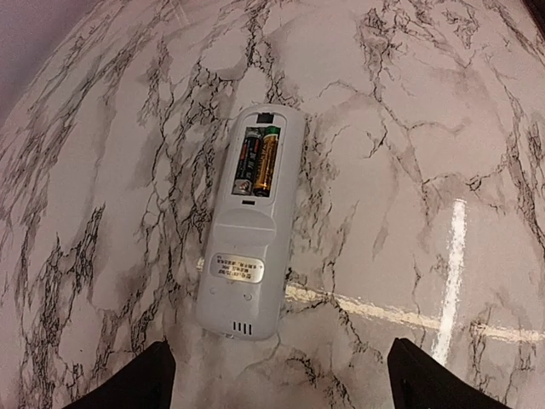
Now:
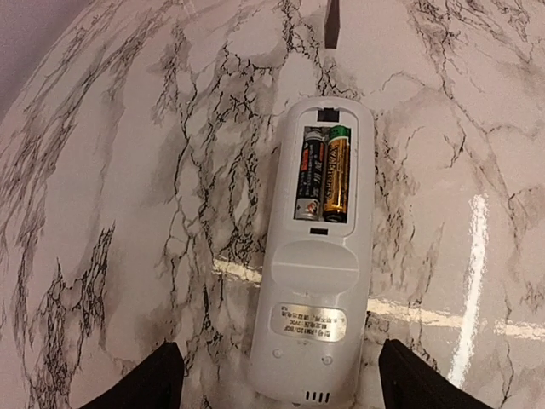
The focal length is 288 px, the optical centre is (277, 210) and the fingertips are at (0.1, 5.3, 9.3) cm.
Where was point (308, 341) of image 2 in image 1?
[234, 281]
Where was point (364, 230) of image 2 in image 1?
[283, 202]
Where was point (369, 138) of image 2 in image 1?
[295, 135]
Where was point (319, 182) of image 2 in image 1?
[252, 168]
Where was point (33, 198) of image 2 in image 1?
[37, 185]
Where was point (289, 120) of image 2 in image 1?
[237, 122]
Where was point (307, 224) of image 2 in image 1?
[240, 197]
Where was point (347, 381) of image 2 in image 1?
[265, 317]
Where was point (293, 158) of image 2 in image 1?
[235, 151]
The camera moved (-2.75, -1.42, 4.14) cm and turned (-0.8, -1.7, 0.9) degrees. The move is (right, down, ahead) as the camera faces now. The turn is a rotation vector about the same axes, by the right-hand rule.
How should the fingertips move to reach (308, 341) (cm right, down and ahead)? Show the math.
In image 1: (234, 281)
Lens distortion: small
Corrected for the turn = (234, 281) rotated by (0.8, 1.7, -0.9) degrees = (244, 277)
Shift in x = 244 - 308 = -64 px
Pixels from centre = 244 - 277 = -33 px
Depth = (focal length * move right - pixels from centre * move ahead) / shift = (288 * (-2.75) - (-33) * 4.14) / (-64) = (-792 - (-136.62)) / (-64) = -655.38 / (-64) = 10.2 cm
Right of the camera ≈ 1.2 cm
Down from the camera ≈ 5.0 cm
From the fingertips = (right, down, depth) - fingertips = (1.2, 5.0, 10.2) - (0.1, 5.3, 9.3) = (1.1, -0.3, 0.9) cm
Between the fingers? maybe
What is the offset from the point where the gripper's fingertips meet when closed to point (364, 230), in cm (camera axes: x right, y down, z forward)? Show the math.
In image 1: (283, 202)
Lens distortion: small
Corrected for the turn = (283, 202) rotated by (0.8, 1.7, -0.9) degrees = (291, 198)
Shift in x = 291 - 364 = -73 px
Pixels from centre = 291 - 277 = 14 px
Depth = (focal length * move right - pixels from centre * move ahead) / shift = (288 * (-2.75) - 14 * 4.14) / (-73) = (-792 - 57.96) / (-73) = -849.96 / (-73) = 11.6 cm
Right of the camera = (x - centre x) * depth / focal length = (364 - 277) * 11.6 / 288 = 3.5 cm
Down from the camera = (y - centre y) * depth / focal length = (230 - 210) * 11.6 / 288 = 0.8 cm
From the fingertips = (right, down, depth) - fingertips = (3.5, 0.8, 11.6) - (0.1, 5.3, 9.3) = (3.4, -4.5, 2.3) cm
Between the fingers? no
